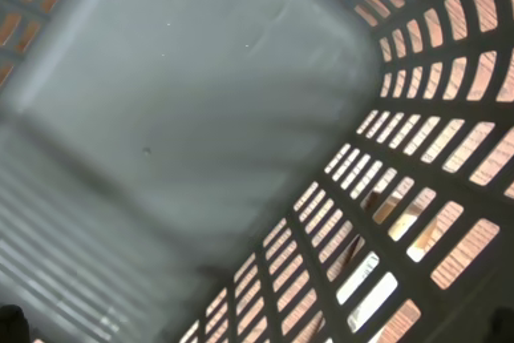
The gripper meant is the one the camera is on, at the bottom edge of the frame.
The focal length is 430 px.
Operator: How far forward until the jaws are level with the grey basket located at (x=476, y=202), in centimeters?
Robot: 6.3 centimetres.
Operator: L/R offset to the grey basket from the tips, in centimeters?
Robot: Right by 8.2 centimetres.
